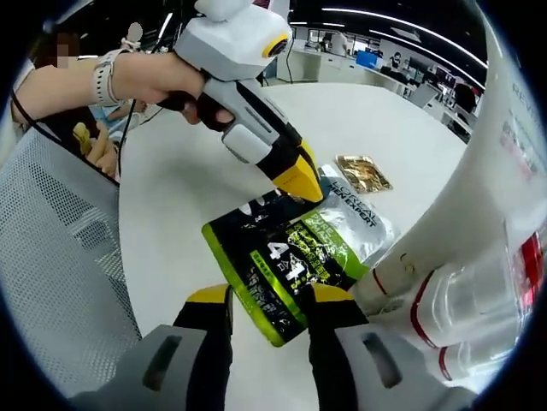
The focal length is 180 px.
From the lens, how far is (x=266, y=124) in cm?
12.2

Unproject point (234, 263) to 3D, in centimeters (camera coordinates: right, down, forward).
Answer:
(-2.8, 4.4, 13.4)

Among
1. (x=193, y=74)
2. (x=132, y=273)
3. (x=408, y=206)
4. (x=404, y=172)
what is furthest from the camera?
(x=404, y=172)

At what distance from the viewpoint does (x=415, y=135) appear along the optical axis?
12.59 inches

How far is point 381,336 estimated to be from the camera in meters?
0.04

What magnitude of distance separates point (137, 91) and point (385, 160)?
0.32m

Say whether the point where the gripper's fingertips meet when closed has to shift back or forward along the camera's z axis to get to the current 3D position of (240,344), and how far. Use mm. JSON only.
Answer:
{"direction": "back", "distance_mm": 32}

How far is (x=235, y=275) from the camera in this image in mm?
128

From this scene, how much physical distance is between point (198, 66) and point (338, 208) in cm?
17.0

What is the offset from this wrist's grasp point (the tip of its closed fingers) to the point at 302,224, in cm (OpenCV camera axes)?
(1.7, -3.9, 2.8)

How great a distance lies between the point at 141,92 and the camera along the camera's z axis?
0.10m

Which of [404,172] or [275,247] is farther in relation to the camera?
[404,172]

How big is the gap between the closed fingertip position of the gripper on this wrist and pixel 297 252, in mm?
24

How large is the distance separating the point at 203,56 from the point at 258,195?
0.13m

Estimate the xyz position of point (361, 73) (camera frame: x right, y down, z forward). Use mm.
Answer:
(1187, -1749, 1685)

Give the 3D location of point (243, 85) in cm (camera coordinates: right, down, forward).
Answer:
(-2.4, -10.3, 12.8)

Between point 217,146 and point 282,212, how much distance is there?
13.9 cm

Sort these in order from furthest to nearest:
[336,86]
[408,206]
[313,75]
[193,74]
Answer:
[313,75] → [336,86] → [408,206] → [193,74]

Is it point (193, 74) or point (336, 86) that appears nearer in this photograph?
point (193, 74)

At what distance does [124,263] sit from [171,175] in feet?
0.39

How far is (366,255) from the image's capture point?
136mm

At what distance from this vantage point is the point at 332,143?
9.71 inches

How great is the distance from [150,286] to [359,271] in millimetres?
173

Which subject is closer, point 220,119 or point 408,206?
point 220,119

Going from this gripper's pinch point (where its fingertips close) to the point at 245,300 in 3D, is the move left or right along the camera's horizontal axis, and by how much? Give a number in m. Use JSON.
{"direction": "left", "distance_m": 0.029}

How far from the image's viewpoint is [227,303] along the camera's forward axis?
8.5 centimetres

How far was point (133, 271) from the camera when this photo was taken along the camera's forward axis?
0.12 m
